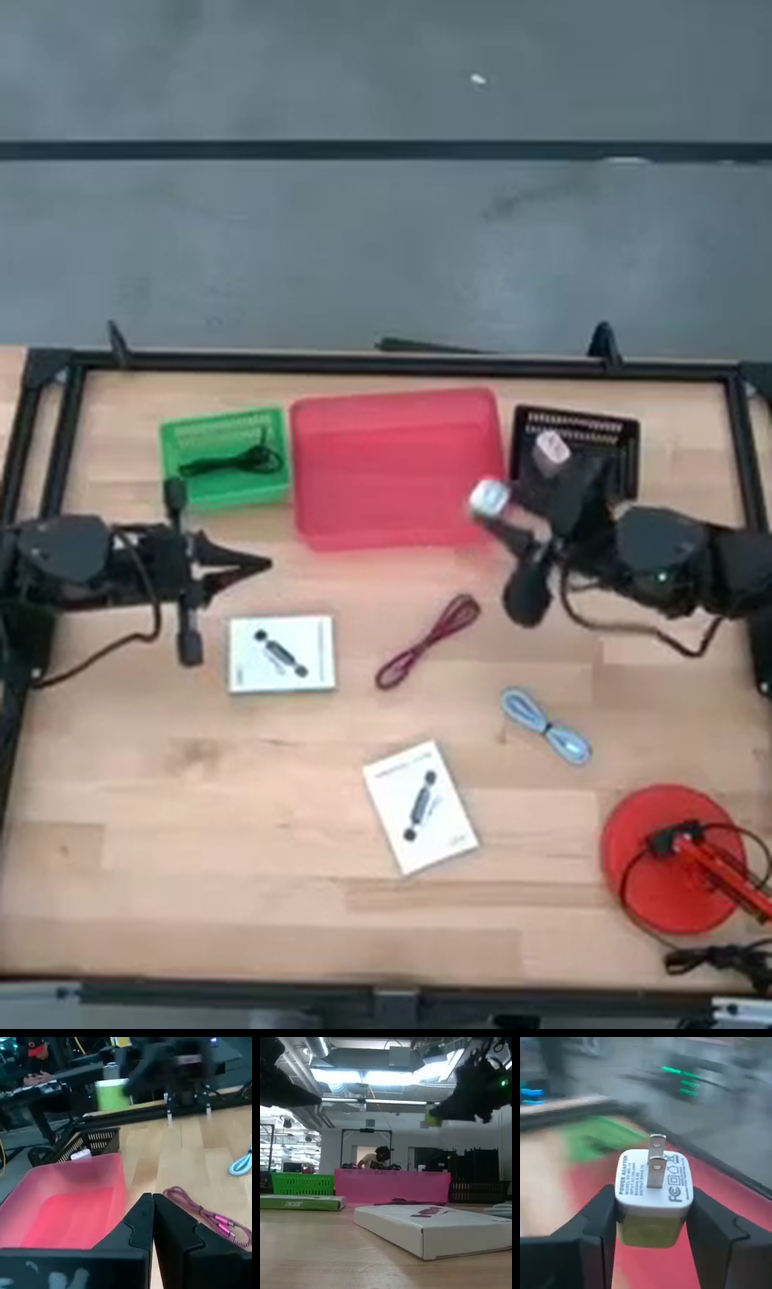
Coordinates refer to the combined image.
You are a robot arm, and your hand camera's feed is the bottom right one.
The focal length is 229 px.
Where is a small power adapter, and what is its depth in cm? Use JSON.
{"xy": [654, 1183], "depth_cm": 9.2}
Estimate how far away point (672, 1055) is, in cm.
357.8
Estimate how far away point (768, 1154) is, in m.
2.191
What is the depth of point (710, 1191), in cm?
35.0
